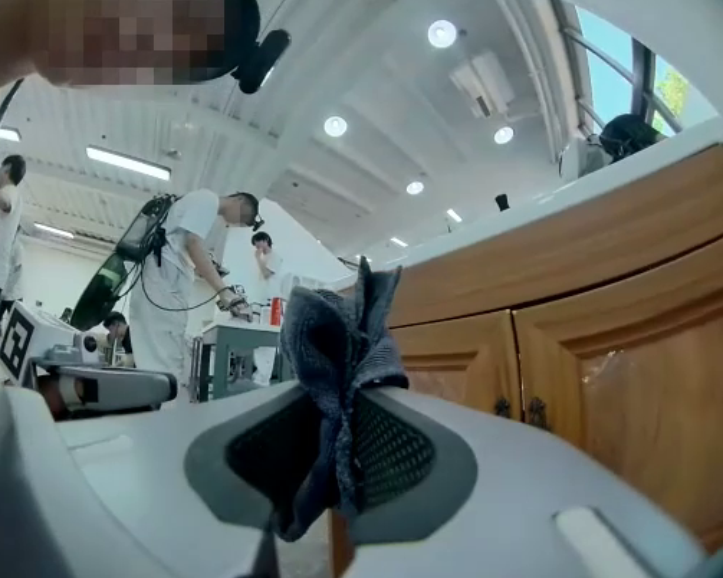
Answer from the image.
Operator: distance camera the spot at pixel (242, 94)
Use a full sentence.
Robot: The camera sees the spot at pixel (242, 94) at a depth of 1.476 metres.
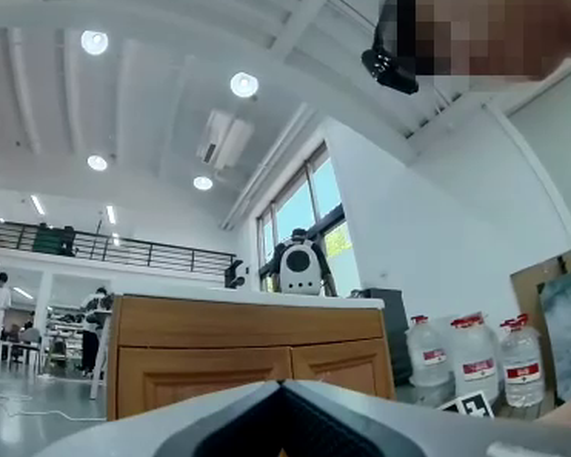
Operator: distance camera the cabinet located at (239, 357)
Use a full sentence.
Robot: The camera sees the cabinet located at (239, 357) at a depth of 0.315 metres.
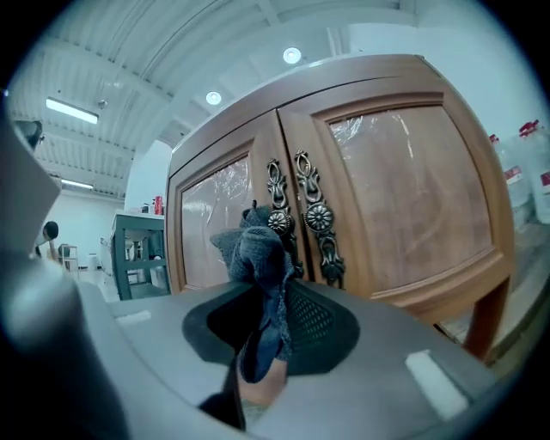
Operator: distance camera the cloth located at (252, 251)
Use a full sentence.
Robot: The camera sees the cloth located at (252, 251) at a depth of 0.095 metres.
